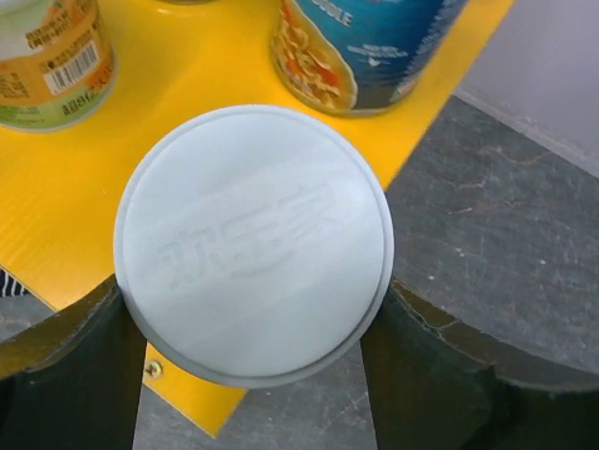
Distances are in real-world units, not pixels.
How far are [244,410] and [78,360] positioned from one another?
0.48 m

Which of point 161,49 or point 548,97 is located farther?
point 548,97

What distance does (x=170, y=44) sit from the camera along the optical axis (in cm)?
25.7

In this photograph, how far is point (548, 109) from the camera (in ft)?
2.18

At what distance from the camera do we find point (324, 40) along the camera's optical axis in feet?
0.69

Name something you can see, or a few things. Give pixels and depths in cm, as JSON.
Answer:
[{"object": "white lid", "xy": [251, 241], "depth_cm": 11.1}]

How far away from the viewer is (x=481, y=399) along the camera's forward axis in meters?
0.07

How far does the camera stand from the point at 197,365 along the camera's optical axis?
0.354ft

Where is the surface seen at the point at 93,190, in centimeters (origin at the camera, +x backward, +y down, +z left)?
(-22.2, -1.6, 9.6)

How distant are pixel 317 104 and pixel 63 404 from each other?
203mm

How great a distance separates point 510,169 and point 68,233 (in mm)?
615

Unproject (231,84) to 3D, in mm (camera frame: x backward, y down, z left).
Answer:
(-254, -73, 36)

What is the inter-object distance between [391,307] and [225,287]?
0.04 meters

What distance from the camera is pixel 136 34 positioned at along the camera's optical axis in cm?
25.6

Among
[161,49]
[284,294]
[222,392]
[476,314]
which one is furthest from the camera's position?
[476,314]

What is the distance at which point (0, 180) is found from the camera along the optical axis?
0.22 meters

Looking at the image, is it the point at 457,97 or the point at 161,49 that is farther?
the point at 457,97

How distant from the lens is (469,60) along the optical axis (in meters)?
0.28
